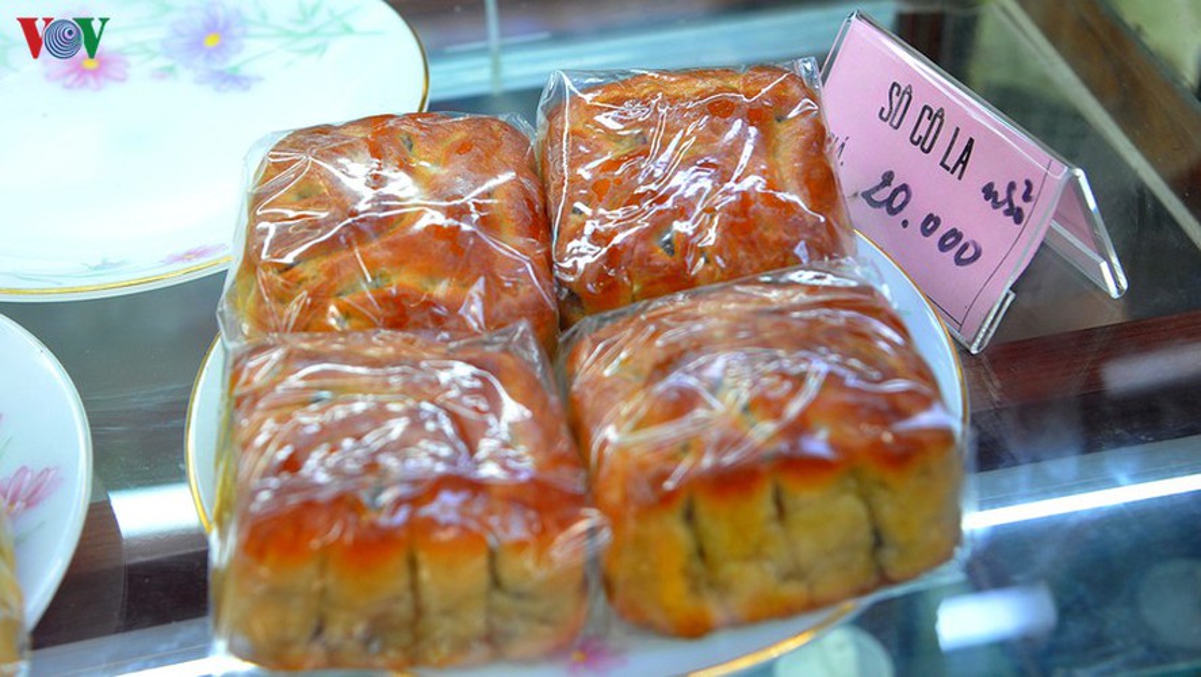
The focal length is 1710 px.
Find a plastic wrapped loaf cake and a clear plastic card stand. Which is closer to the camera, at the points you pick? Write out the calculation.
Plastic wrapped loaf cake: pixel (761, 450), depth ~ 37.2 cm
Clear plastic card stand: pixel (953, 183), depth ~ 46.9 cm
Comparison: 37.2 < 46.9
Closer: plastic wrapped loaf cake
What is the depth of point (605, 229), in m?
0.436
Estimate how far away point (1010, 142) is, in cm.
45.2
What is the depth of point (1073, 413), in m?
0.458
